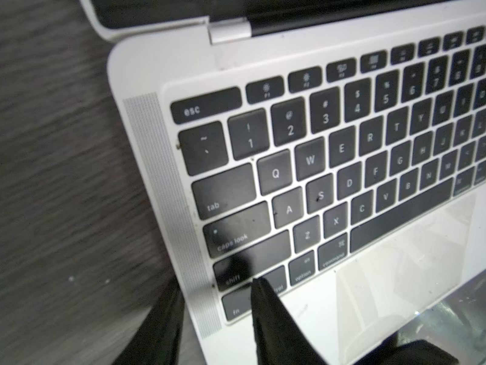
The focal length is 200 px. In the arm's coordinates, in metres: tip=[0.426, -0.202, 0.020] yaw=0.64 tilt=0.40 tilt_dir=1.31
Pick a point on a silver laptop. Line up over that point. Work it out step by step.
Silver laptop: pixel (313, 122)
Where the gripper would land: (214, 290)
Gap right in the picture ≈ 0.043 m
Gap up in the picture ≈ 0.071 m
Picture right, in the arm's axes = (cos(yaw), sin(yaw)) = (cos(0.64), sin(0.64)) = (0.802, 0.597)
Picture up, in the arm's axes = (-sin(yaw), cos(yaw)) = (-0.597, 0.802)
Move = gap right × picture right + gap up × picture up = 0.043 × (0.802, 0.597) + 0.071 × (-0.597, 0.802) = (-0.008, 0.083) m
Target = tip + move = (0.426, -0.202) + (-0.008, 0.083) = (0.418, -0.119) m
Length of the move = √((-0.008)² + 0.083²) = 0.083 m
Lined up before the move (within 0.02 m)? 0.083 ≥ 0.02, so no
